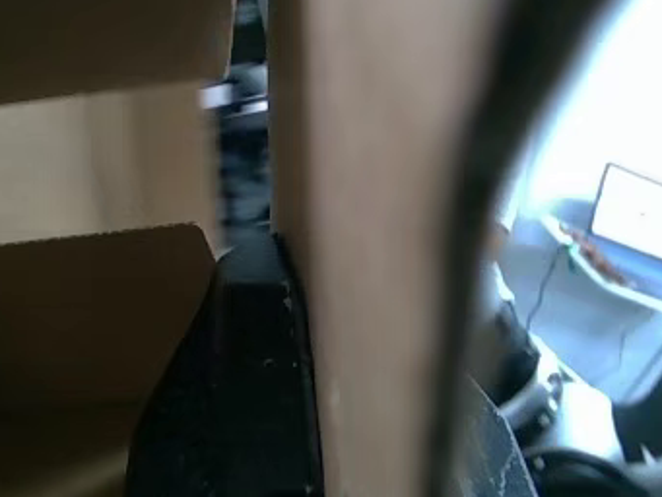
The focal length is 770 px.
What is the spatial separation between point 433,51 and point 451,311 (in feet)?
0.062

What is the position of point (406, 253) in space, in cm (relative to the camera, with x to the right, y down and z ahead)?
(0.6, 0.0, 6.1)

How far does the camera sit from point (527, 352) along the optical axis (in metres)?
0.375

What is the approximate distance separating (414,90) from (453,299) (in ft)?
0.053

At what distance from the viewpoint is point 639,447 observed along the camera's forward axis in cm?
39.0

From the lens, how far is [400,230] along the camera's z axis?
6.2cm

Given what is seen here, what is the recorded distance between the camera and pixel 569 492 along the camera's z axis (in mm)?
382

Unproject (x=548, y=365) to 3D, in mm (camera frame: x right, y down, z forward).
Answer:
(103, 56, 390)

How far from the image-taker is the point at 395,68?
63 mm

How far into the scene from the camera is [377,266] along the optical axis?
0.068 meters

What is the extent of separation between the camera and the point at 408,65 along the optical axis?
0.199 feet

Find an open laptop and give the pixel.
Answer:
(653, 241)

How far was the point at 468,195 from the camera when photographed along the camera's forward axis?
2.14 inches

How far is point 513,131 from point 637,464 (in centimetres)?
37.5

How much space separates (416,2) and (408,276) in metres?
0.021
